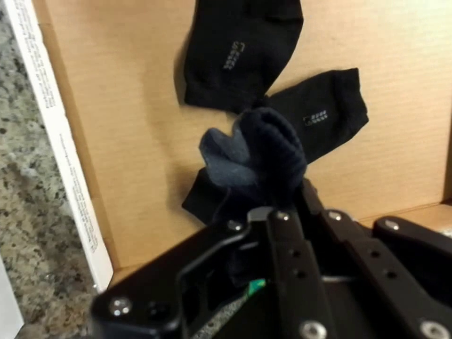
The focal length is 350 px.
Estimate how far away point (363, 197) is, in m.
0.369
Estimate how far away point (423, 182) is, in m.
0.373
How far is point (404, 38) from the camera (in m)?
0.319
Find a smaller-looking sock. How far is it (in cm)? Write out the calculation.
Position in the image: (319, 104)
Endpoints: (306, 80), (342, 143)
Apparent span = sqrt((342 - 306)**2 + (143 - 80)**2) = 73 px
Physical span ~ 7.1 cm
Depth = focal length * physical span / apparent span = 350 * 7.1 / 73 = 34.0 cm
